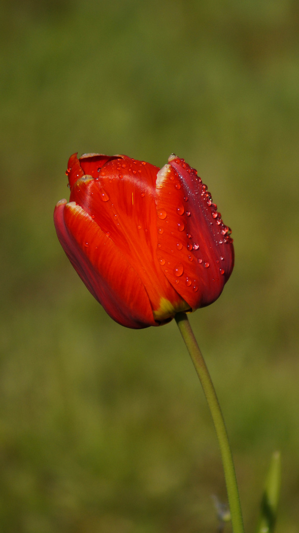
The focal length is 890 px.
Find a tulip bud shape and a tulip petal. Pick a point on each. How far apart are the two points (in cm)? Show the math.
Tulip bud shape: at (144, 237), depth ≈ 28.5 cm
Tulip petal: at (131, 223), depth ≈ 28.3 cm
Difference across the image ≈ 0.6 cm
Depth difference = 28.5 - 28.3 = 0.2 cm
Total distance = sqrt(difference across the image^2 + depth difference^2) = sqrt(0.6^2 + 0.2^2) = 0.6 cm
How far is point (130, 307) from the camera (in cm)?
28.2
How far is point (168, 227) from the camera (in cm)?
28.2
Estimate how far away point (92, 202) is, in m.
0.280
